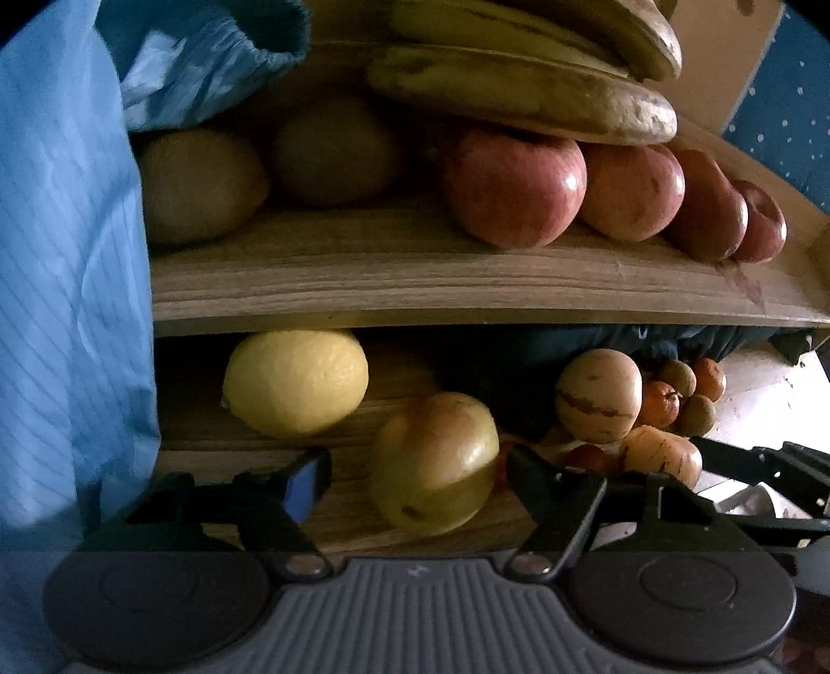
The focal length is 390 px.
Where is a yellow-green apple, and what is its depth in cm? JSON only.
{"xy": [436, 462], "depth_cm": 13.0}
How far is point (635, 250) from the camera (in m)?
0.18
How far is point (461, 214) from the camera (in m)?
0.14
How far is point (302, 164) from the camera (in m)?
0.13
